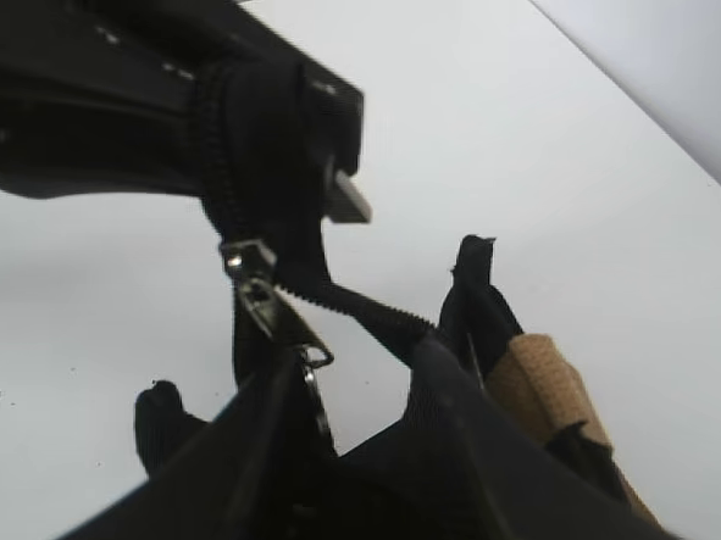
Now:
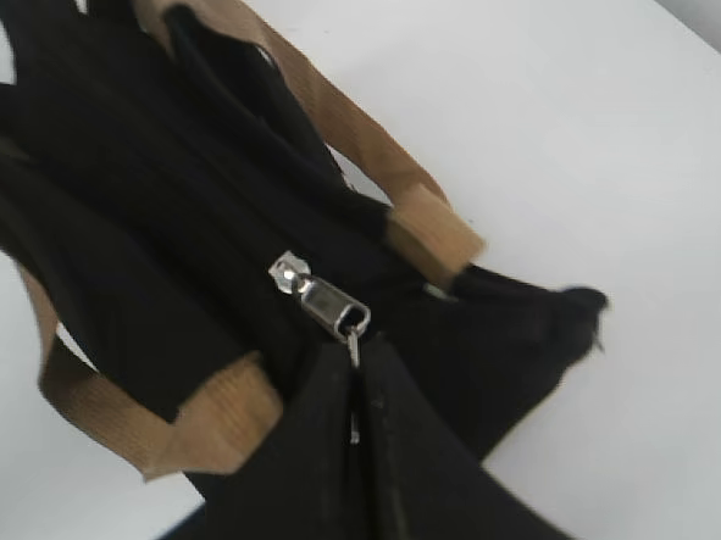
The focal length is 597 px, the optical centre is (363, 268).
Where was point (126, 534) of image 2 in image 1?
out of view
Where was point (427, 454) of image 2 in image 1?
on the gripper
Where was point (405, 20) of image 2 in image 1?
[645, 345]
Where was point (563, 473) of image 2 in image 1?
out of view
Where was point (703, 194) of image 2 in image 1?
out of view
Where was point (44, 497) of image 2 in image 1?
out of view
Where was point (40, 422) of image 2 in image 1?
out of view
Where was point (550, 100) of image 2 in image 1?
out of view
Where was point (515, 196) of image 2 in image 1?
out of view
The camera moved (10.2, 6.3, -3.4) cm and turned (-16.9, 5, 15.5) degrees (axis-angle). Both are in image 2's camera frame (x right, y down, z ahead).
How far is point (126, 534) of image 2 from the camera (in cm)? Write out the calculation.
Same point in image 1: out of view, so can't triangulate
Estimated depth ≈ 31.4 cm
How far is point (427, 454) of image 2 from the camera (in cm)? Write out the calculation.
Same point in image 1: it moves with the camera, so can't triangulate
Estimated depth ≈ 7.9 cm
